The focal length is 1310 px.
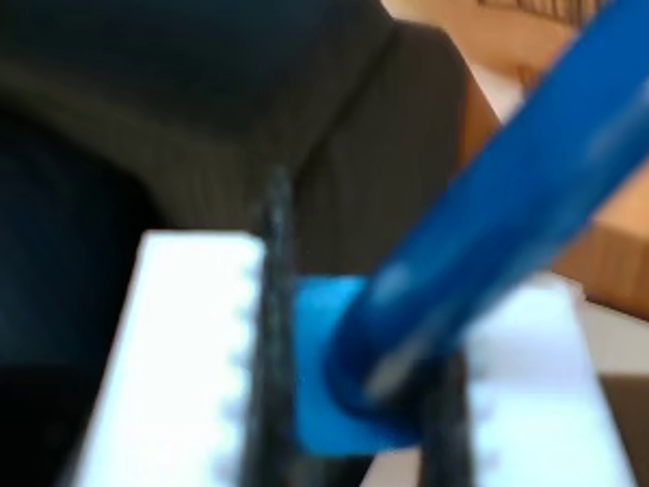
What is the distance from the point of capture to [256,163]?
1.019 meters

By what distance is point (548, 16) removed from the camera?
415mm

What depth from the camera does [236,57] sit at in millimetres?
1033

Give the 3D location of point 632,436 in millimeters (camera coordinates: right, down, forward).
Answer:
(21, 13, 89)

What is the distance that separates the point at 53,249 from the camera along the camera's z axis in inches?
39.24

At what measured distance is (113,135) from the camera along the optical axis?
3.353 ft

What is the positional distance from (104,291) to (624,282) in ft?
3.334

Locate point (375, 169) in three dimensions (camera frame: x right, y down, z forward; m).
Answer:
(0.051, -0.074, 1.322)

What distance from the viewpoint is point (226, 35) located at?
1044mm

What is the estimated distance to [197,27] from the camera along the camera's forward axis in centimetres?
104.4

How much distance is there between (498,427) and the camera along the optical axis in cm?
8.8

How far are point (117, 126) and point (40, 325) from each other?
0.525 ft

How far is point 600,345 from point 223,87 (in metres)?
1.040

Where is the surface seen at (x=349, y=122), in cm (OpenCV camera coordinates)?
(2.3, -11.0, 120.4)

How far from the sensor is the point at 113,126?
1.012 m
